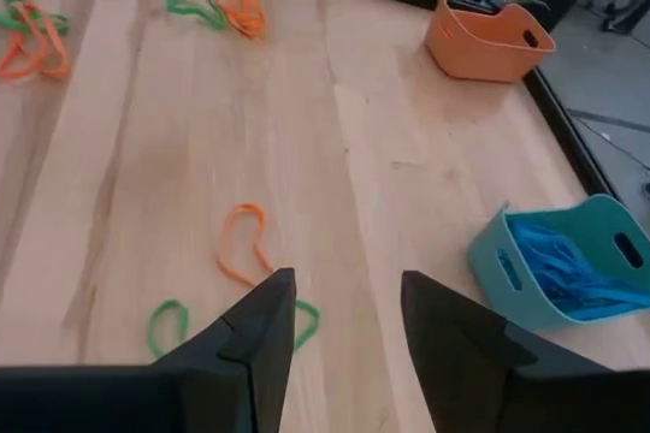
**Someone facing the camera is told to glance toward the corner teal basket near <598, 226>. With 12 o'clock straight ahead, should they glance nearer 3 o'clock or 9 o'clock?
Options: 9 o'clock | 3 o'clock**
9 o'clock

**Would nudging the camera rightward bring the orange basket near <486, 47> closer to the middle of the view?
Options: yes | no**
yes

